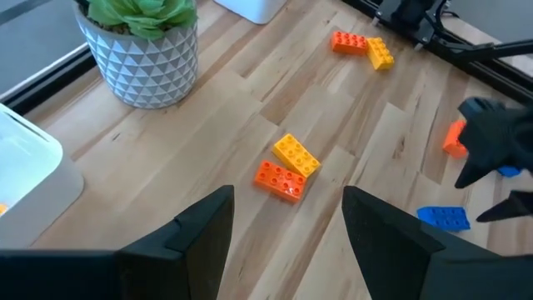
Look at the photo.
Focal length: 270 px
Query: What does the yellow-orange block at pixel x=289, y=151 measure across in cm? Answer in JSON.
Result: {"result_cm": 3.5}
Query: Let's figure out how wide the orange block at pixel x=276, y=179 is. Answer in cm. Answer in JSON.
Result: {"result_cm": 3.5}
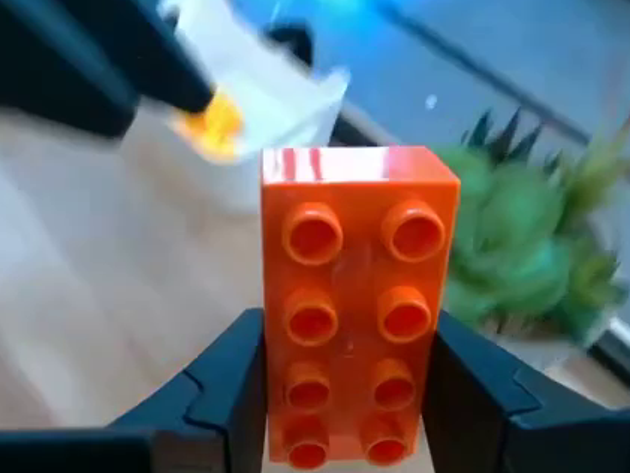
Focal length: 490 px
Query: What does the orange eight-stud block measure across in cm? Answer in JSON.
Result: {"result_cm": 3.1}
